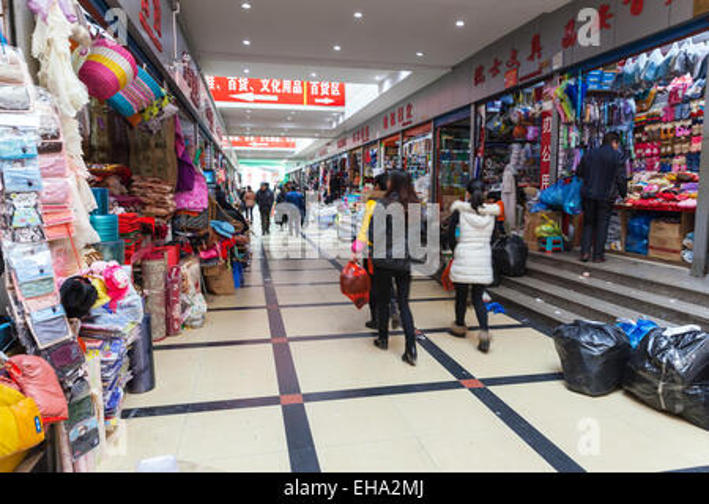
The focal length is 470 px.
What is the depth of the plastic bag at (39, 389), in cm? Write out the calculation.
Opposite edges: (14, 355), (67, 419)
Physical size ~ 29.6 cm
Apparent size = sqrt((67 - 14)**2 + (419 - 355)**2) = 83 px
Depth = focal length * physical size / apparent size = 470 * 29.6 / 83 = 167.6 cm
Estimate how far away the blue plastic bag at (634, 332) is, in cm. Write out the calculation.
Opposite edges: (629, 343), (655, 321)
Physical size ~ 23.4 cm
Apparent size = sqrt((655 - 629)**2 + (343 - 321)**2) = 34 px
Depth = focal length * physical size / apparent size = 470 * 23.4 / 34 = 323.5 cm
